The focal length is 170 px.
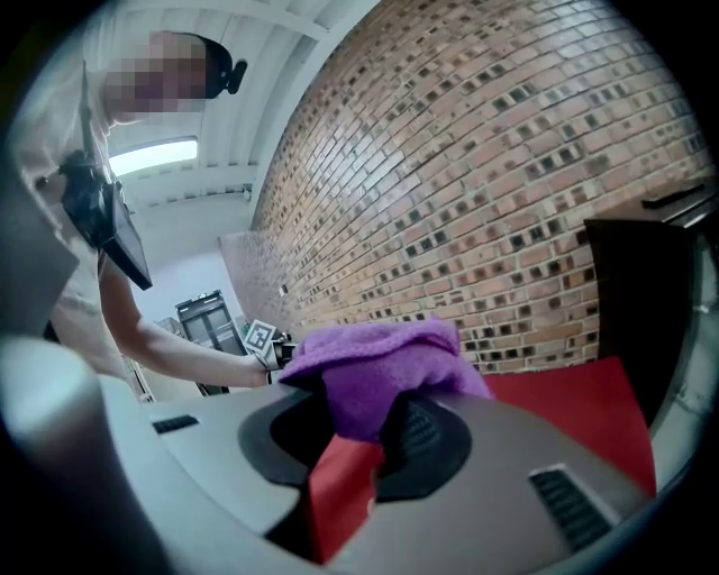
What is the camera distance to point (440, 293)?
0.670 m

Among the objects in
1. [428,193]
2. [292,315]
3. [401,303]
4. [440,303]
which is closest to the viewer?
[428,193]

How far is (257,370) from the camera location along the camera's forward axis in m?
0.301

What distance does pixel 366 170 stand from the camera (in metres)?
0.708

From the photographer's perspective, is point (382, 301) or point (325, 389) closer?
point (325, 389)

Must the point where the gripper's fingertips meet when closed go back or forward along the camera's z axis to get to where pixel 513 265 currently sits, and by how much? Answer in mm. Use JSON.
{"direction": "forward", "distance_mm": 343}

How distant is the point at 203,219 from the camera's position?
5.107 feet

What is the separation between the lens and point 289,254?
1.494 meters

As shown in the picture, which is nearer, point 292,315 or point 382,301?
point 382,301

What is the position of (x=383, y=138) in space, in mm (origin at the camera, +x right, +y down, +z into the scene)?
(116, -633, 597)

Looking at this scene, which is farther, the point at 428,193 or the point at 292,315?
the point at 292,315

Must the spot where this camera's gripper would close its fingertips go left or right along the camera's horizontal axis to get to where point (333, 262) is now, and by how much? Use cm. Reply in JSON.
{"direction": "left", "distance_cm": 14.8}

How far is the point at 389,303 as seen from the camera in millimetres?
881

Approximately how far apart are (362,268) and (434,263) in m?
0.401

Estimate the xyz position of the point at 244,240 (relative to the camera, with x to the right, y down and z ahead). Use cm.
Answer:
(-195.1, -75.5, 257.6)

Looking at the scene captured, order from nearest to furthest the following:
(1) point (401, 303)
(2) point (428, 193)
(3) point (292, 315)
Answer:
1. (2) point (428, 193)
2. (1) point (401, 303)
3. (3) point (292, 315)

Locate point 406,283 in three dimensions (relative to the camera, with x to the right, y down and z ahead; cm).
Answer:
(23.0, -0.4, 77.4)

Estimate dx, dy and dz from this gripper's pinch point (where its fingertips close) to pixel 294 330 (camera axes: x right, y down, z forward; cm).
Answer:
(-78.9, 54.3, 195.6)

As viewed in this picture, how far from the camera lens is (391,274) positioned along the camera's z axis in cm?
81.4

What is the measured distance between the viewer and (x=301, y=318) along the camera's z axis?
69.58 inches

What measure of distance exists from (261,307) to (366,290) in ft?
9.471

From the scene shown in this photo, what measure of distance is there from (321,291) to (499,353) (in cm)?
116.4

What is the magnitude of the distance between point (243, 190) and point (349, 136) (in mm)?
1952

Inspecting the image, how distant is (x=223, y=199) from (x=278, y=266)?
4.058 ft

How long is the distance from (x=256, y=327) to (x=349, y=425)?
0.346 metres

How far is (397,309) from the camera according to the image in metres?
0.858

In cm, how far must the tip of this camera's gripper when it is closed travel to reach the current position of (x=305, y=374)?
3.2
